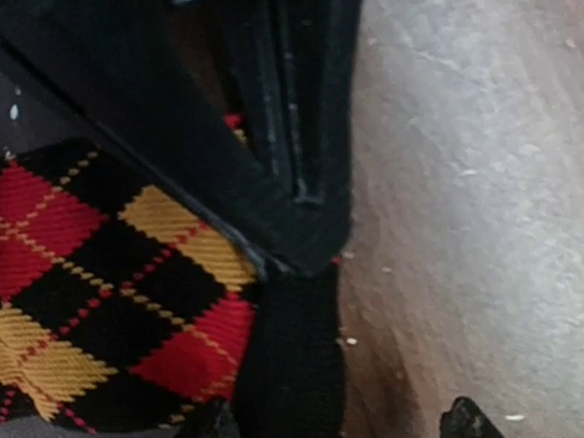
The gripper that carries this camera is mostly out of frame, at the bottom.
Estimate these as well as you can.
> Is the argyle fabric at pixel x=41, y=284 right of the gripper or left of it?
left
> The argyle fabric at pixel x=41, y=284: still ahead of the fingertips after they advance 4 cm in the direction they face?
no
